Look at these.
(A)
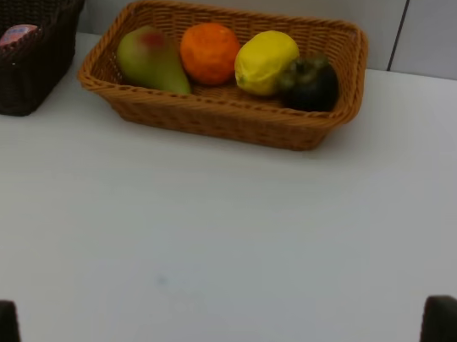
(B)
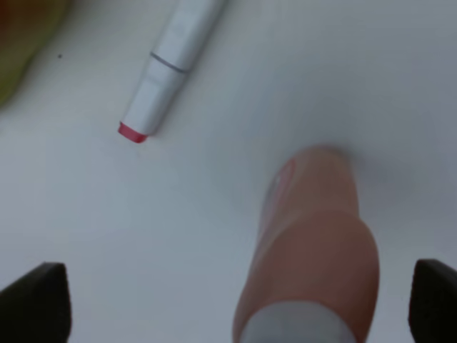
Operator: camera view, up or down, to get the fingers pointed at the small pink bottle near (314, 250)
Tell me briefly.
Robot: Should be up.
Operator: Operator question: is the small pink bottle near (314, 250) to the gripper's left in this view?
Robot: No.
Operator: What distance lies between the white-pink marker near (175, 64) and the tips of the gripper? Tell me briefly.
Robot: That's about 3.8 in.
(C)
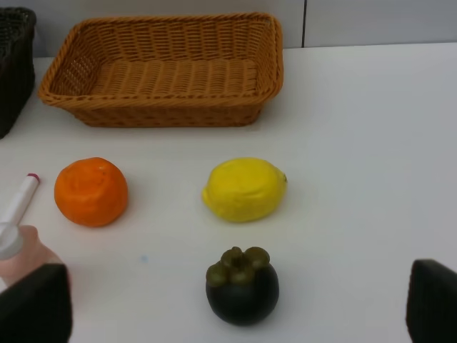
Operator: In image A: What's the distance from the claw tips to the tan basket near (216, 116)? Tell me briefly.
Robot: Distance is 16.4 in.
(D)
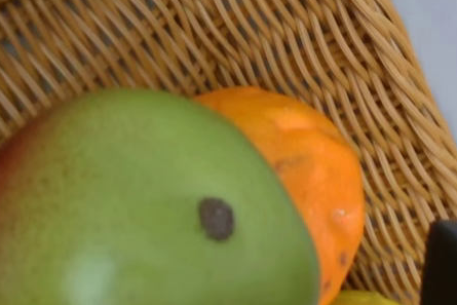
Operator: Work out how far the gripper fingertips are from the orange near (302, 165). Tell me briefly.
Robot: roughly 3.0 in
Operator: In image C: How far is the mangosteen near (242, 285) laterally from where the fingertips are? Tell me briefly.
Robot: I'd say 0.5 in to the right.
